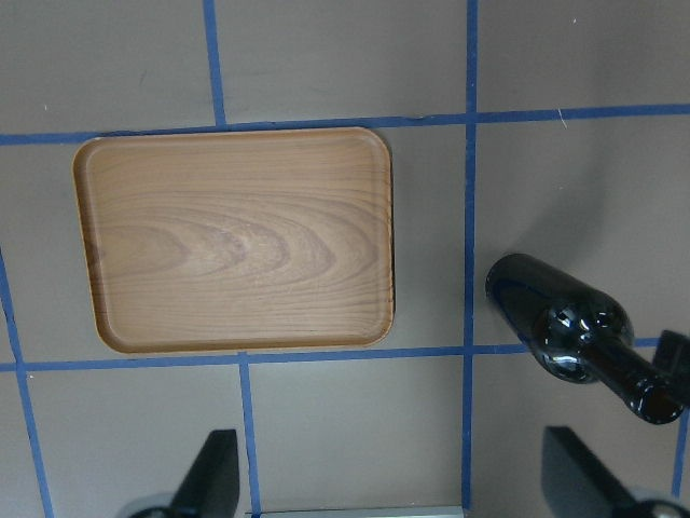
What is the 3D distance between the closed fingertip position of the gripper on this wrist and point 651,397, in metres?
0.197

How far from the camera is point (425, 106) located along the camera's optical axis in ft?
1.570

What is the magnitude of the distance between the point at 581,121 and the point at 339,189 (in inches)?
9.60

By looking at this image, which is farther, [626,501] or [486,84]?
[486,84]

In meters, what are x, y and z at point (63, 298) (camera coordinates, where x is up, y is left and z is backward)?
(-0.042, 0.298, -0.518)

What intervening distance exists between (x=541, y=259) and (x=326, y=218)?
22.5 centimetres

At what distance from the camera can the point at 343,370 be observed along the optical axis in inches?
21.18

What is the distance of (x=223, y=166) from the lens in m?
0.489

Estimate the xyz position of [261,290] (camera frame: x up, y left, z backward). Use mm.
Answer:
(-34, 92, -517)

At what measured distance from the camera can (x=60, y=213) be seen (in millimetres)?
499

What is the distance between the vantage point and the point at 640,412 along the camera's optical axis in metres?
0.279

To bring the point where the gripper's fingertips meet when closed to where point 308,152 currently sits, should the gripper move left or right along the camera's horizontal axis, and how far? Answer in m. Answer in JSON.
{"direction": "left", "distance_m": 0.052}

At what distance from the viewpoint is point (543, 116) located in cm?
48.1

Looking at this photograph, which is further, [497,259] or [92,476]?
[92,476]

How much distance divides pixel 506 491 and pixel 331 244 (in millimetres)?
351

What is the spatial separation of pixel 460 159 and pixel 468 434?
11.87 inches

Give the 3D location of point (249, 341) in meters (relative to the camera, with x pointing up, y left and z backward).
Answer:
(-0.088, 0.106, -0.529)

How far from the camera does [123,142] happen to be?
48.4cm

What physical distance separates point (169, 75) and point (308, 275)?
0.234 m

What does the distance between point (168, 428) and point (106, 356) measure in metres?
0.105

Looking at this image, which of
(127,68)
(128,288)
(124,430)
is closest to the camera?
(127,68)

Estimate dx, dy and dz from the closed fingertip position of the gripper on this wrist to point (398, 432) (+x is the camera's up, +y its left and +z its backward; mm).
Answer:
(-135, -42, -394)

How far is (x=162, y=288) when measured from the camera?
0.516 m

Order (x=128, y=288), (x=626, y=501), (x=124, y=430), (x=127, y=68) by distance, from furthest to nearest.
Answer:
(x=124, y=430) > (x=128, y=288) > (x=127, y=68) > (x=626, y=501)

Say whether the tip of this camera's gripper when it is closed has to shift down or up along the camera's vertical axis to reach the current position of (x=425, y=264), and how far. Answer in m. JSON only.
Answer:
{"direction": "up", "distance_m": 0.051}

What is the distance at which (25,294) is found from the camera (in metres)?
0.517
